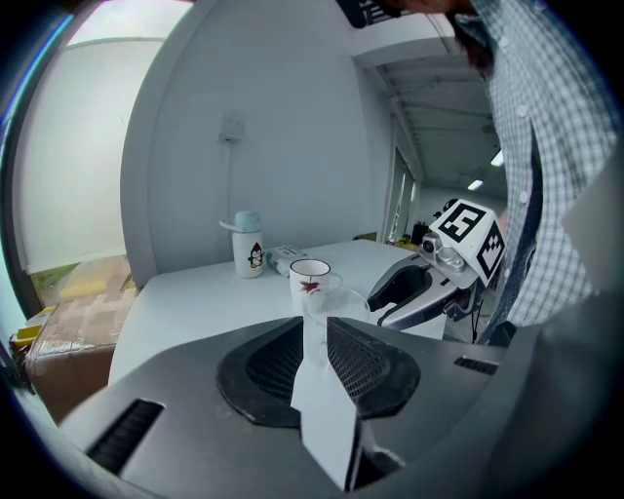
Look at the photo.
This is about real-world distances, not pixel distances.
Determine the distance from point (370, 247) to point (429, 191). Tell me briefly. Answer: The distance from point (370, 247) to point (429, 191) is 184.5 inches.
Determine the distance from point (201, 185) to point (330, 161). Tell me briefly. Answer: The distance from point (201, 185) to point (330, 161) is 28.7 inches.
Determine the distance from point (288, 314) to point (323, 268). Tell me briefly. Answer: The distance from point (288, 314) to point (323, 268) is 4.7 inches.
